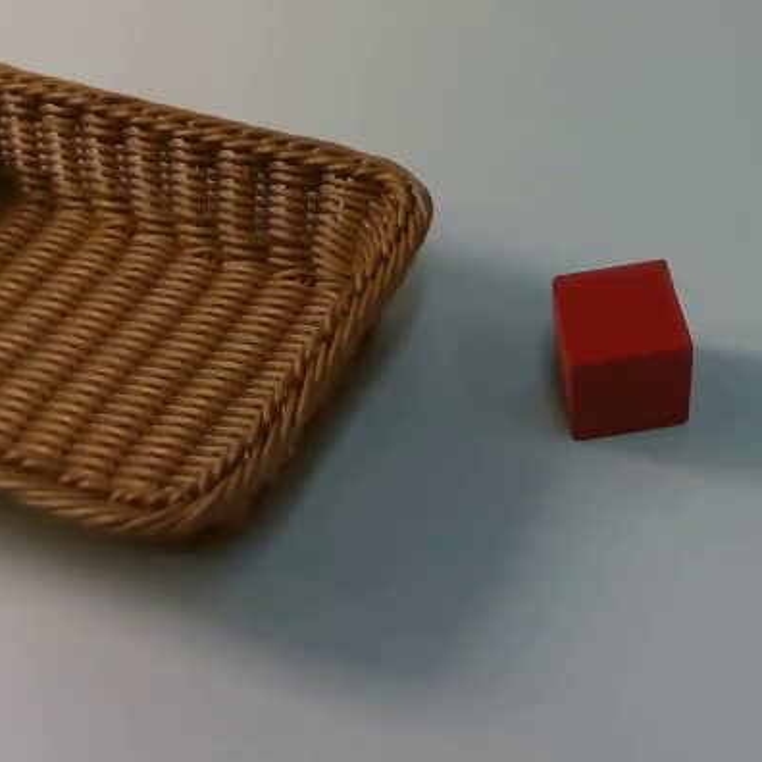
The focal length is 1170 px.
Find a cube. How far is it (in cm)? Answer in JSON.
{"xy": [620, 326], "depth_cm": 46.8}
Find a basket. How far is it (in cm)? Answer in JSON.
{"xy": [162, 278], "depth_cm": 54.8}
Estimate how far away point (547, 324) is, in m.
0.54
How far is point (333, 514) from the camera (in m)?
0.47
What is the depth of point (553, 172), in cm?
61.3
